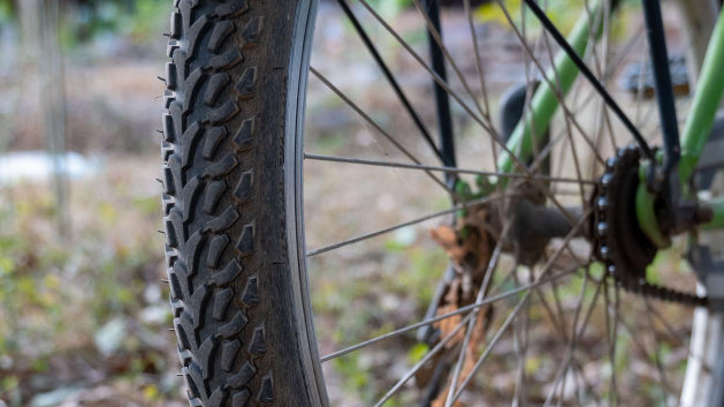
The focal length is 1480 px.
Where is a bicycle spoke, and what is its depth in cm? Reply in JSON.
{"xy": [452, 171], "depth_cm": 85.9}
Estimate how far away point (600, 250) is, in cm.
90.2
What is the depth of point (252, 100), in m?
0.719
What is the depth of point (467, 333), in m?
0.920
